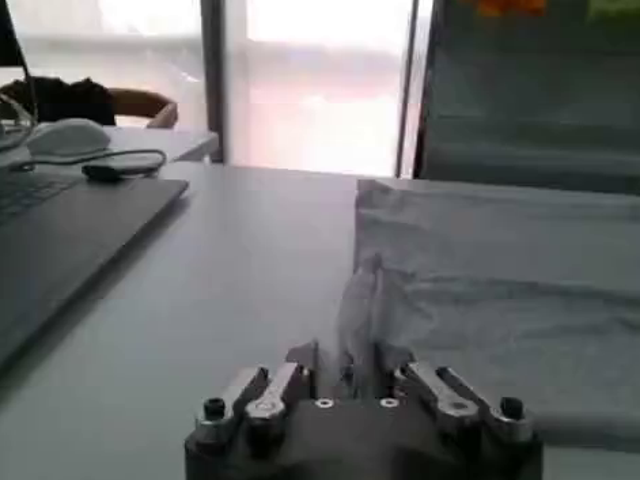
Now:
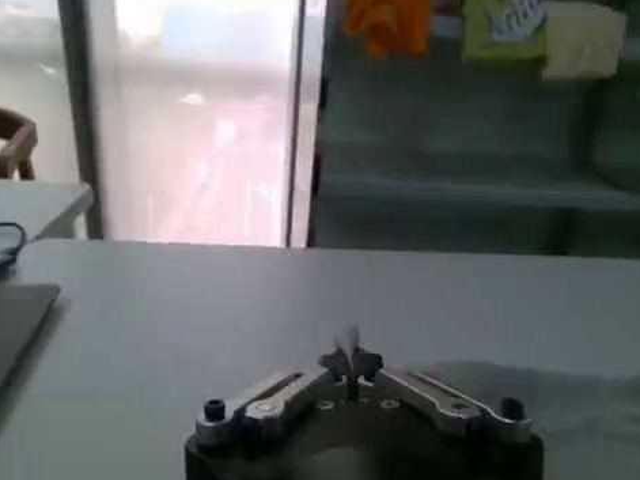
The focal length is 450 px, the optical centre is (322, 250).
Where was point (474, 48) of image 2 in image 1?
[603, 0]
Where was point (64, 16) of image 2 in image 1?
[204, 10]
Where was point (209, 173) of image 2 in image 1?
[322, 151]
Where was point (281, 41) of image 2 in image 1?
[397, 20]
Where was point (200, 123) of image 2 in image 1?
[315, 103]
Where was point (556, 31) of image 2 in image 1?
out of view
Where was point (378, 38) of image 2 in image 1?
out of view
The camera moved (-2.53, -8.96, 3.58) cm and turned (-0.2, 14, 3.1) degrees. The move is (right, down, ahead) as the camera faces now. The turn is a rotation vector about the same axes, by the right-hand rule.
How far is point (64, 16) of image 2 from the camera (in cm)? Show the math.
Match in image 1: (204, 10)
Lens distortion: small
Without the rotation = (204, 10) rotated by (0.2, -14, -3.1) degrees = (60, -7)
Disparity in y = -7 - 16 = -23 px
Pixels from centre = -7 - 250 = -257 px
Depth = (focal length * move down - pixels from centre * move ahead) / disparity = (450 * (-8.96) - (-257) * 3.58) / (-23) = (-4032 - (-920.06)) / (-23) = -3111.94 / (-23) = 135.3 cm
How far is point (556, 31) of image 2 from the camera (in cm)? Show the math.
Match in image 1: out of view, so can't triangulate
Depth by eye ~ 97.2 cm
